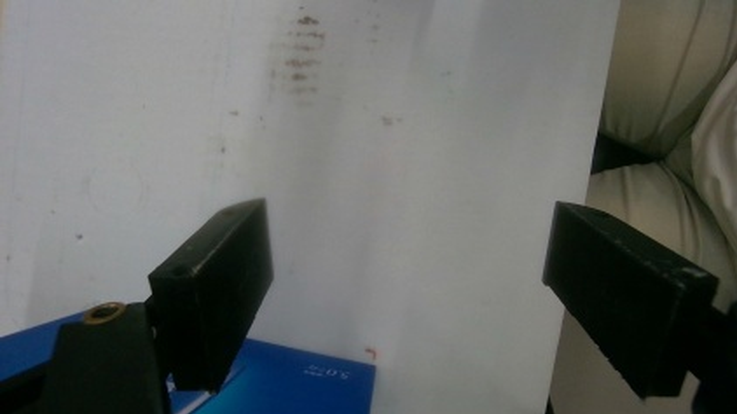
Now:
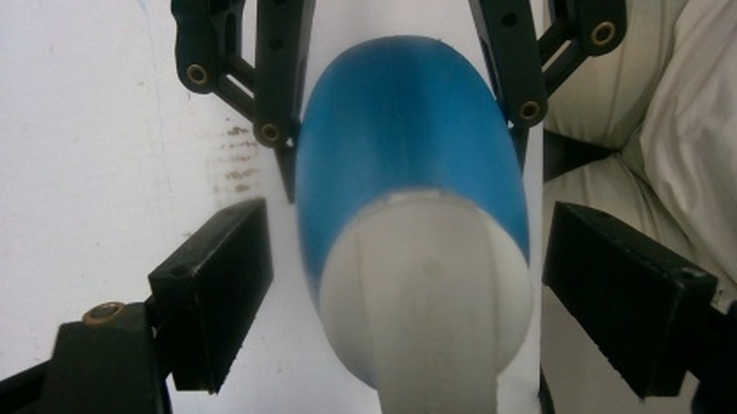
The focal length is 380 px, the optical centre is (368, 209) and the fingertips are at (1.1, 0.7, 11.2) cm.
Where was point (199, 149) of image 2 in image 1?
[266, 32]
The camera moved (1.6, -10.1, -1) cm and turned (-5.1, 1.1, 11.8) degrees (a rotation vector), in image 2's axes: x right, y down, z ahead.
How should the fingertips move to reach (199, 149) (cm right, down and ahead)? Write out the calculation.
Match in image 1: (266, 32)
Lens distortion: small
Corrected for the turn = (266, 32) rotated by (5.1, -1.1, -11.8) degrees = (214, 15)
Parallax in y = 15 − 149 = -134 px
Pixels from centre = 15 − 209 = -194 px
Depth = (focal length × move down − pixels from centre × move ahead) ÷ parallax = (380 × (-10.1) − (-194) × (-1)) ÷ (-134) = (-3838 − 194) ÷ (-134) = -4032 ÷ (-134) = 30.1 cm
Right of the camera = (x − centre x) × depth ÷ focal length = (199 − 368) × 30.1 ÷ 380 = -13.4 cm
Down from the camera = (y − centre y) × depth ÷ focal length = (149 − 209) × 30.1 ÷ 380 = -4.8 cm
From the fingertips = (right, down, depth) − fingertips = (-13.4, -4.8, 30.1) − (1.1, 0.7, 11.2) = (-14.5, -5.5, 18.9) cm
If I closed now, would that point be between the fingertips? no
